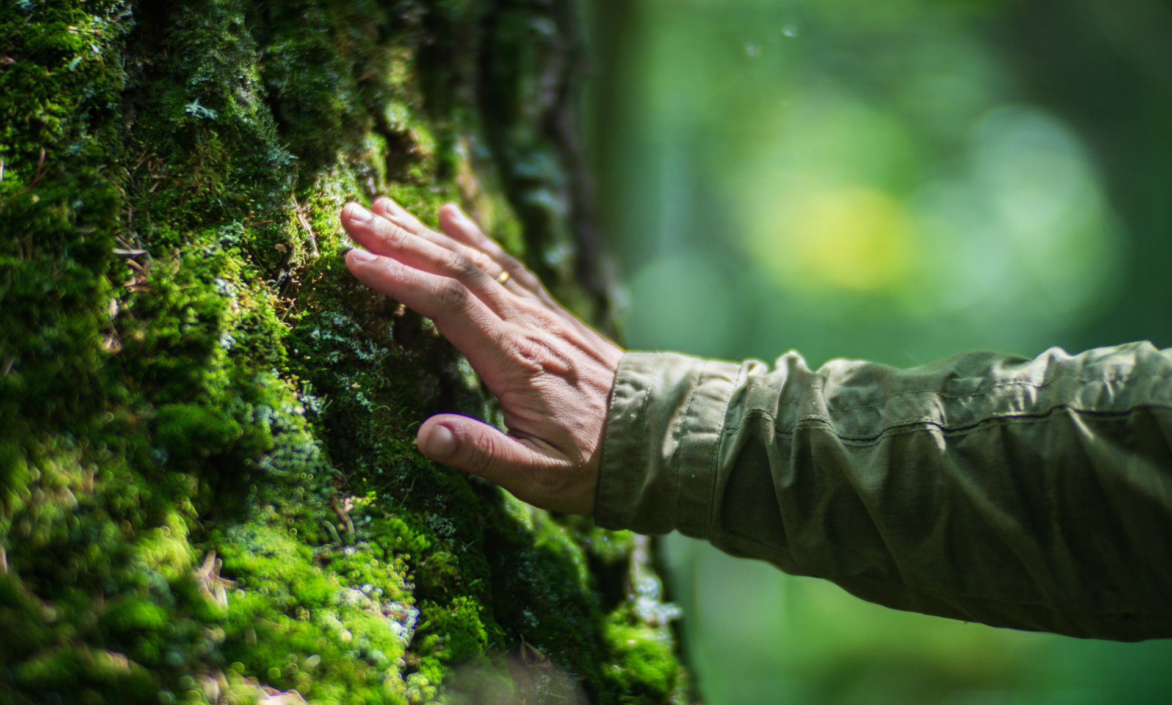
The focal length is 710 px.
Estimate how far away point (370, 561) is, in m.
0.358
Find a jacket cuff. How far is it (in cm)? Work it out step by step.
Position in the image: (662, 443)
Opposite edges: (644, 533), (681, 357)
Apparent span = sqrt((681 - 644)^2 + (533 - 357)^2) = 180 px
True span: about 10.5 cm
Distance from the camera = focal length * true span / apparent span = 710 * 10.5 / 180 = 41.4 cm
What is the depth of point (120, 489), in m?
0.294
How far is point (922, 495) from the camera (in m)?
0.368
